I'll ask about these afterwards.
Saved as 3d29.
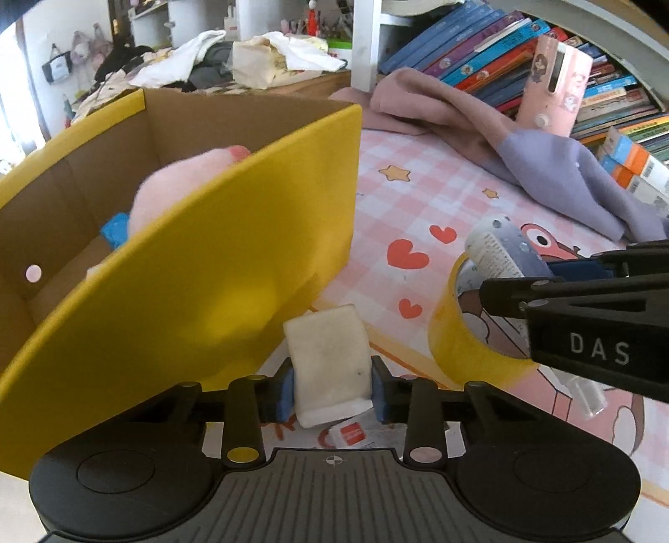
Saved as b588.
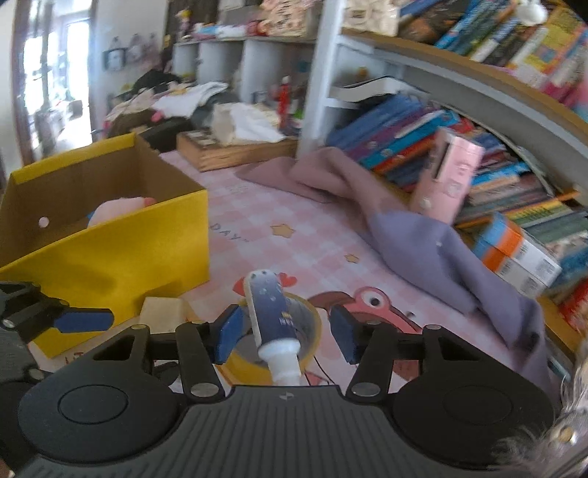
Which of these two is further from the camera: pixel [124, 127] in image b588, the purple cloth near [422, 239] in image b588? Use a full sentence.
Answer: Between pixel [124, 127] in image b588 and the purple cloth near [422, 239] in image b588, the one lying at greater depth is pixel [124, 127] in image b588.
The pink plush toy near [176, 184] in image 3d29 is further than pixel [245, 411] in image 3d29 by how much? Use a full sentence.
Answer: The range offset of the pink plush toy near [176, 184] in image 3d29 beyond pixel [245, 411] in image 3d29 is 5.0 centimetres.
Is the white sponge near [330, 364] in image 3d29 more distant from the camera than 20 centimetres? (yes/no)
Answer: no
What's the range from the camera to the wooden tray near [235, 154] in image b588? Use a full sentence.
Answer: The estimated depth of the wooden tray near [235, 154] in image b588 from the camera is 54.6 centimetres.
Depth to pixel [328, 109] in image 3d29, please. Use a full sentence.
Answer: Pixel [328, 109] in image 3d29 appears at a camera distance of 14.7 centimetres.
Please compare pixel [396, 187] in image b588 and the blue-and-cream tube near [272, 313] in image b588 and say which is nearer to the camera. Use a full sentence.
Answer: In the depth comparison of pixel [396, 187] in image b588 and the blue-and-cream tube near [272, 313] in image b588, the closer one is the blue-and-cream tube near [272, 313] in image b588.
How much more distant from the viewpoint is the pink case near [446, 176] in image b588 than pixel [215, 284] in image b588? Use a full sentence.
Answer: The pink case near [446, 176] in image b588 sits deeper in the scene than pixel [215, 284] in image b588, by 4.7 centimetres.
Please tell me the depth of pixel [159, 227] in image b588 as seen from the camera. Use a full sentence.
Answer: The camera sees pixel [159, 227] in image b588 at a depth of 22.2 centimetres.
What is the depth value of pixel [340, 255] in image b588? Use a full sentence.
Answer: Seen from the camera, pixel [340, 255] in image b588 lies at a depth of 38.4 centimetres.
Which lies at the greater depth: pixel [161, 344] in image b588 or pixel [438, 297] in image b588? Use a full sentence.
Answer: From the camera's viewpoint, the farther of pixel [161, 344] in image b588 and pixel [438, 297] in image b588 is pixel [438, 297] in image b588.
